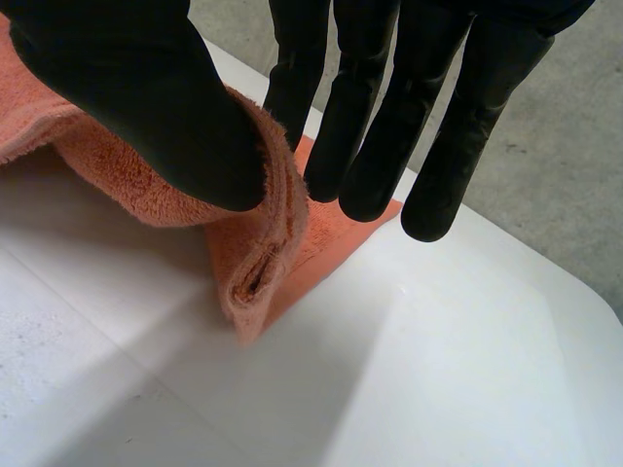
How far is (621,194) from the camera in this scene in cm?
52.1

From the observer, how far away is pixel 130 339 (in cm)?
15.7

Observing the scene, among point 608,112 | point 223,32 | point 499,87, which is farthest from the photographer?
point 223,32

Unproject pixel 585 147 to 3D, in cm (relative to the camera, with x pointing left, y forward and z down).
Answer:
(-38.1, 52.1, -11.4)

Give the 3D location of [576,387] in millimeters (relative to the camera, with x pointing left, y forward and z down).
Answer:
(-212, 299, 124)

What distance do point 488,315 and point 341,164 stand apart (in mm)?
247

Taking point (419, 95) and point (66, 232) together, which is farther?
point (66, 232)

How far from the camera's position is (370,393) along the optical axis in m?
0.195

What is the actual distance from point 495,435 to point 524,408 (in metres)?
0.046

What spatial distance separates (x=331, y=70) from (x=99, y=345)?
1.896 ft

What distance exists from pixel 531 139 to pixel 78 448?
61.0 cm

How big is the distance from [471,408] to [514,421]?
3.4 centimetres

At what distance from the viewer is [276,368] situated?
18.1 cm

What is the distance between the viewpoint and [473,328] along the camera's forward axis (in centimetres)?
29.5

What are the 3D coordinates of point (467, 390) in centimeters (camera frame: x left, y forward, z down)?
(-9.8, 23.3, 9.8)

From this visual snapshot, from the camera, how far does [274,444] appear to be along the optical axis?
0.151 meters

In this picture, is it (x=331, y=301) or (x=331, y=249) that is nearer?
(x=331, y=301)

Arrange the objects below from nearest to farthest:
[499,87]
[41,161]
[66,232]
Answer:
[499,87] < [66,232] < [41,161]

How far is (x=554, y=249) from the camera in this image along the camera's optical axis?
57.7cm

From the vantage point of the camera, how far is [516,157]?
558 mm

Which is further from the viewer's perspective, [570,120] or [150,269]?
[570,120]

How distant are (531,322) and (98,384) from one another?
357 mm

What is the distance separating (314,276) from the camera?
9.89 inches
